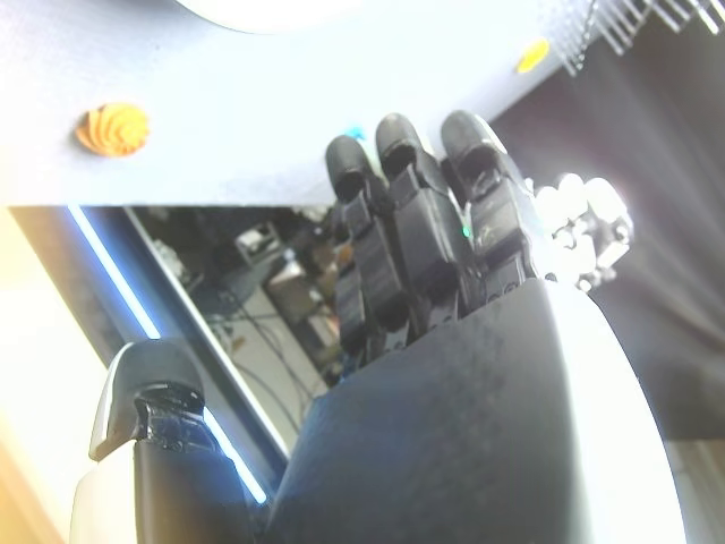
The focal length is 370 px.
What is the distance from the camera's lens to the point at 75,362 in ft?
1.387

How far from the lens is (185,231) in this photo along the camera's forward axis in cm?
134.3

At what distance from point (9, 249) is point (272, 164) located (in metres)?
0.330

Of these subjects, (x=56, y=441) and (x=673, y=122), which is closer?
(x=56, y=441)

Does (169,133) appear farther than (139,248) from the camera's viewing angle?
No

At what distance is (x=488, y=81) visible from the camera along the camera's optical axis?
60.0 centimetres

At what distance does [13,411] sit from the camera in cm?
39.4

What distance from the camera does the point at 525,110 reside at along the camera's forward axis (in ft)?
2.879

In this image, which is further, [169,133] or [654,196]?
[654,196]

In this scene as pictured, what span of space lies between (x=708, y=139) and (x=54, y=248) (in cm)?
116.3

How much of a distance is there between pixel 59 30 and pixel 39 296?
381 millimetres

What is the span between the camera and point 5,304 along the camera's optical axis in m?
0.409

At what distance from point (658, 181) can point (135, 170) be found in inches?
39.11

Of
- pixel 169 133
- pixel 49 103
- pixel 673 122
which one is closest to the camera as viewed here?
pixel 49 103

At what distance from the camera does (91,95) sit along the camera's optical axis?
0.682 feet

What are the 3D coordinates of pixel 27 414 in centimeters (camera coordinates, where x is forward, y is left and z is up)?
(39.8, 39.5, -13.7)

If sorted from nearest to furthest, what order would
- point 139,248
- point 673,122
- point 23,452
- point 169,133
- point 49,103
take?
point 49,103 → point 169,133 → point 23,452 → point 139,248 → point 673,122

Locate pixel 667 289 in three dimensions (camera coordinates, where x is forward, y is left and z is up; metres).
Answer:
(0.921, -0.696, 0.000)

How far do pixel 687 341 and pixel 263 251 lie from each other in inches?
54.57

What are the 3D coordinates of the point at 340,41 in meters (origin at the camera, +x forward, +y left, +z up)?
(0.296, 0.038, 0.197)

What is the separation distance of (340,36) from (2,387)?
50.1 cm

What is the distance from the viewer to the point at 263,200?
0.469m

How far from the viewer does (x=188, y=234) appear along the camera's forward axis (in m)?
1.351
